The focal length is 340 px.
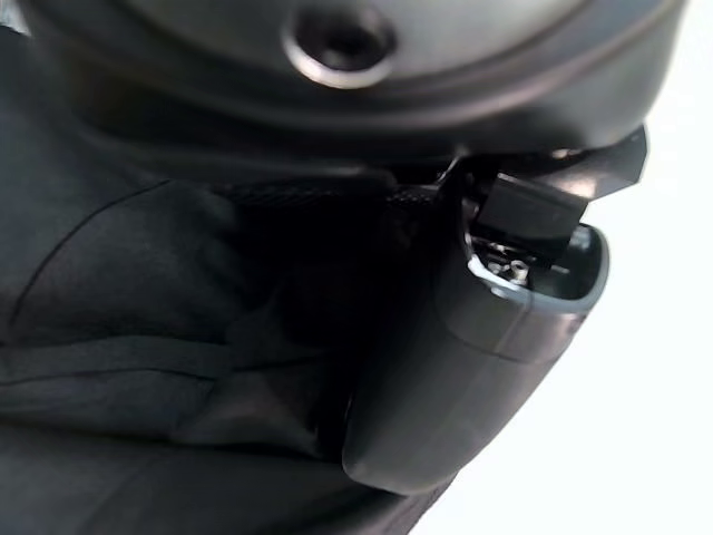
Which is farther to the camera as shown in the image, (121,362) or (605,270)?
(121,362)

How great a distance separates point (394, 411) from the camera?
0.082m

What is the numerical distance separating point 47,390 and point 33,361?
11 millimetres

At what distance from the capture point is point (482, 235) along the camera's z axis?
0.205ft

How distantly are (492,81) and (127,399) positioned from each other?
130mm

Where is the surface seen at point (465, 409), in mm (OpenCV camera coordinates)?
(21, 29, 75)

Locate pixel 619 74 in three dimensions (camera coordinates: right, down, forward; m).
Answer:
(0.033, -0.027, 0.044)

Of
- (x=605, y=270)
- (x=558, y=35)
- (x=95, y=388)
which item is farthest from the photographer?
(x=95, y=388)

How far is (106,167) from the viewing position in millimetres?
121

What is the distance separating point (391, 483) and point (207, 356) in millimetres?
70

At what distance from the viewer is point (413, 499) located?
11.0cm

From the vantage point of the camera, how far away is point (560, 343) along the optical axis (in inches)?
2.45

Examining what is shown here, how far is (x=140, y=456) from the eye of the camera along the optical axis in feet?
0.342

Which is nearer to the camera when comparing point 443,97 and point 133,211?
point 443,97

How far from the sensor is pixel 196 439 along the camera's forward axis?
0.353 feet

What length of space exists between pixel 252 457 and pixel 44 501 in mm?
57

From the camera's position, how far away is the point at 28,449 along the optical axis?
9.8 centimetres

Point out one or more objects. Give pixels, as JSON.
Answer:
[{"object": "dark cloth", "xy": [133, 334]}]
